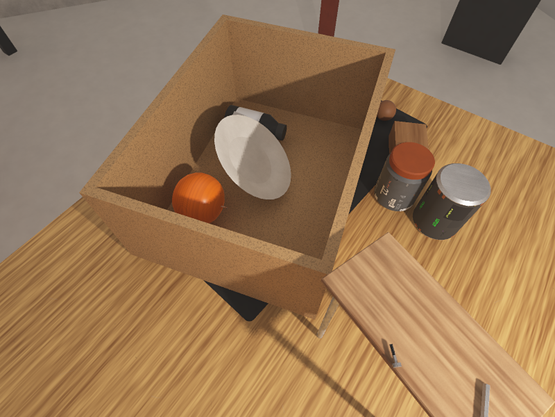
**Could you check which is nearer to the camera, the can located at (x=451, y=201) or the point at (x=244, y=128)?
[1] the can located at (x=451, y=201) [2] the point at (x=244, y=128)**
[1] the can located at (x=451, y=201)

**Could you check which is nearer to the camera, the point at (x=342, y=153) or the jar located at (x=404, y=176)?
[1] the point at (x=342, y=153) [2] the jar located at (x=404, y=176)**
[2] the jar located at (x=404, y=176)

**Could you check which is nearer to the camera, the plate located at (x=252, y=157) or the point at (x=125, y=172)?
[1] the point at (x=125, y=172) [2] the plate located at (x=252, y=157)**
[1] the point at (x=125, y=172)

